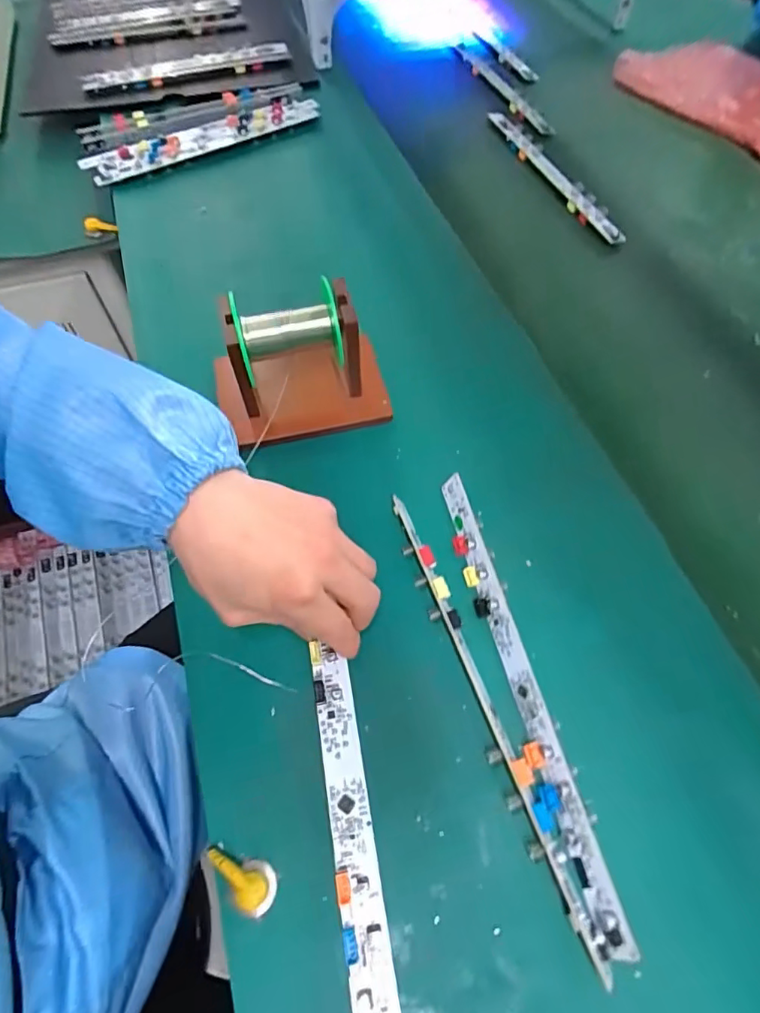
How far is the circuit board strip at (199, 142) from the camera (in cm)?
66.3
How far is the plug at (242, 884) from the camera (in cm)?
28.5
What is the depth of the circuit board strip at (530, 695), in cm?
33.3
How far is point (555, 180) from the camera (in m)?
0.62
